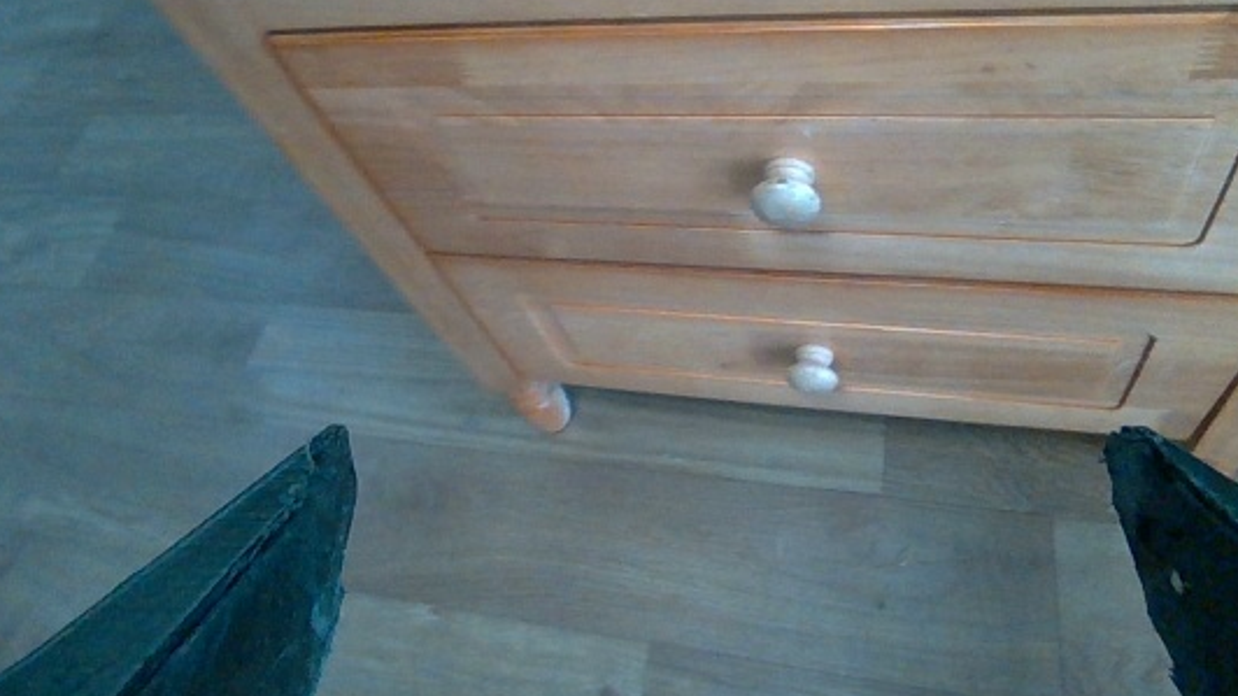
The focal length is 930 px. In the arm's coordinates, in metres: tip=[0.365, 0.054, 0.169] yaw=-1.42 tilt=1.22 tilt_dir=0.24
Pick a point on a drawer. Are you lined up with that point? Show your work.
Drawer: at (594, 161)
Where the gripper would land if lowered vertically: below the image
Offset right in the image ~ -0.067 m
Offset up in the image ~ 0.208 m
Image right, in the arm's axes = (cos(yaw), sin(yaw)) = (cos(-1.42), sin(-1.42)) = (0.150, -0.989)
Image up, in the arm's axes = (-sin(yaw), cos(yaw)) = (0.989, 0.150)
Move = offset right * image right + offset up * image up = -0.067 * (0.150, -0.989) + 0.208 * (0.989, 0.150) = (0.196, 0.097) m
Goal = tip + move = (0.365, 0.054) + (0.196, 0.097) = (0.561, 0.151) m
Length of the move = sqrt(0.196**2 + 0.097**2) = 0.219 m
Lined up (within 0.02 m)? 0.219 >= 0.02, so no
